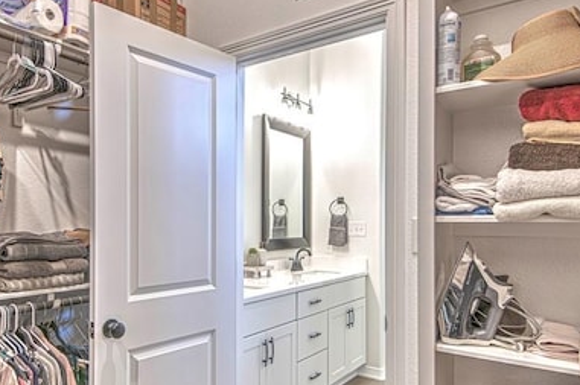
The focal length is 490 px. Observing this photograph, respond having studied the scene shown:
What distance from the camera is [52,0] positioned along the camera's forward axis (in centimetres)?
182

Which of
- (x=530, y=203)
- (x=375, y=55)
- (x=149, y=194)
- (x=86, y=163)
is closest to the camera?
(x=530, y=203)

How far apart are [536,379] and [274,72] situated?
291 centimetres

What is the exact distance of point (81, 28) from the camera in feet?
6.03

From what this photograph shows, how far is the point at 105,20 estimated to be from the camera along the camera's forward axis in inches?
65.7

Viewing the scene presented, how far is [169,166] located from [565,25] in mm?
1294

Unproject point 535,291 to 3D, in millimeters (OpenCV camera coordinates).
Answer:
(724, 303, 1554)

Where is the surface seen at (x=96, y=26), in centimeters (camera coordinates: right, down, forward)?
(-66, -57, 164)

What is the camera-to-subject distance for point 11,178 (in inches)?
73.2

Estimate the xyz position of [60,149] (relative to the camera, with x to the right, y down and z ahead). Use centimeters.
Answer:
(-102, -19, 207)

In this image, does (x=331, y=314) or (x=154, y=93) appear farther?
(x=331, y=314)

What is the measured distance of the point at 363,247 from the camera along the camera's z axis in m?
4.19

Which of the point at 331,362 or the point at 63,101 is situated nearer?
the point at 63,101

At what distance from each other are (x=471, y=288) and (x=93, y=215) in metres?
1.18

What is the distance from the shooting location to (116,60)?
1.69 m

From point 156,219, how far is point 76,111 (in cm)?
73

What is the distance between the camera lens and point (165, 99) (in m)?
1.87

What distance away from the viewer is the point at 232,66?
2224mm

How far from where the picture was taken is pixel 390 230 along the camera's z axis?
5.95ft

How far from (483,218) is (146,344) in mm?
1219

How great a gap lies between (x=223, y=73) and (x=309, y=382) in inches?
84.7

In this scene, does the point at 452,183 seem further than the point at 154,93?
No

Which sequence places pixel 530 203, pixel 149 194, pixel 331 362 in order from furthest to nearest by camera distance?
pixel 331 362 > pixel 149 194 > pixel 530 203
